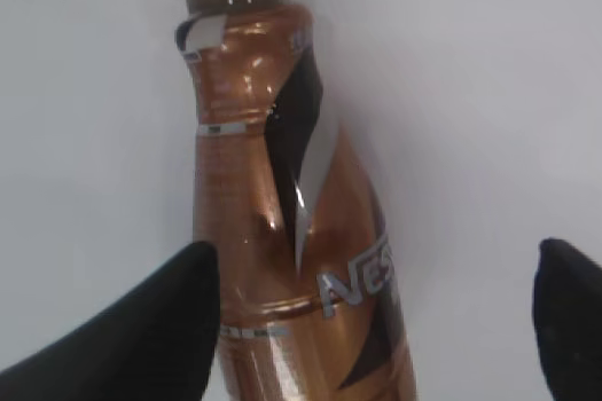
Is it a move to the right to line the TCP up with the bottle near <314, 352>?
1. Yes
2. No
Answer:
2
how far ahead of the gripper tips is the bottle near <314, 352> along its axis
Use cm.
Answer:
1.8cm
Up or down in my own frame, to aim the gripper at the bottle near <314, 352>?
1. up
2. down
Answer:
2
